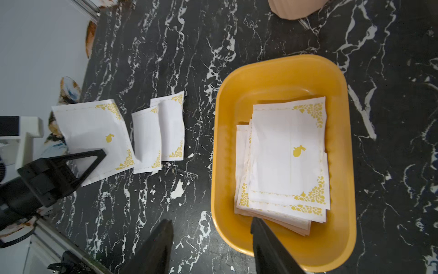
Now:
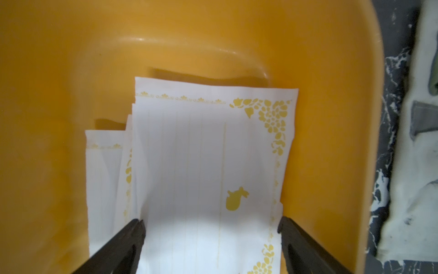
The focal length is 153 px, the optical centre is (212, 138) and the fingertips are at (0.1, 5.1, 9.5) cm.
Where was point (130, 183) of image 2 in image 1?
[250, 143]
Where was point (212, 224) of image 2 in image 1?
[287, 163]
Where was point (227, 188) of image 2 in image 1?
[293, 146]
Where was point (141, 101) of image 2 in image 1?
[255, 112]
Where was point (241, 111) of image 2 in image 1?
[297, 110]
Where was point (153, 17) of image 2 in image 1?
[260, 85]
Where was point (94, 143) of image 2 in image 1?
[239, 129]
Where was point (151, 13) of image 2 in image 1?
[259, 84]
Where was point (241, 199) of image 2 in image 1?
[301, 151]
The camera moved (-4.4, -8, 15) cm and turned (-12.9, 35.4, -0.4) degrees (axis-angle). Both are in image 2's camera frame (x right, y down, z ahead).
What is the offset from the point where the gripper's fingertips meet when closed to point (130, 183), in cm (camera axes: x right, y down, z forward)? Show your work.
Match in image 1: (250, 143)
Lens distortion: small
With the camera's turn undone = (250, 143) rotated by (12.9, -35.4, 0.4) degrees = (151, 106)
Shift in y = 106 - 183 = -77 px
Pixels from centre = 106 - 138 = -32 px
Depth = (focal length × move down - pixels from centre × move ahead) / shift = (153 × (-8) - (-32) × 15) / (-77) = (-1224 - (-480)) / (-77) = -744 / (-77) = 9.7 cm
Right of the camera ≈ -5.2 cm
Down from the camera ≈ 2.6 cm
Offset = (right, down, depth) - fingertips = (-5.2, 2.6, 9.7) - (0.1, 5.1, 9.5) = (-5.3, -2.5, 0.2) cm
Would the fingertips close on that exact spot? no
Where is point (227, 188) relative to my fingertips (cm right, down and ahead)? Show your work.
Match in image 1: (293, 146)
Lens distortion: small
With the camera's turn undone = (293, 146) rotated by (12.9, -35.4, 0.4) degrees = (192, 111)
Shift in y = 111 - 188 = -77 px
Pixels from centre = 111 - 138 = -27 px
Depth = (focal length × move down - pixels from centre × move ahead) / shift = (153 × (-8) - (-27) × 15) / (-77) = (-1224 - (-405)) / (-77) = -819 / (-77) = 10.6 cm
Right of the camera ≈ 1.0 cm
Down from the camera ≈ 3.2 cm
Offset = (right, down, depth) - fingertips = (1.0, 3.2, 10.6) - (0.1, 5.1, 9.5) = (0.9, -1.9, 1.1) cm
Would the fingertips close on that exact spot? no
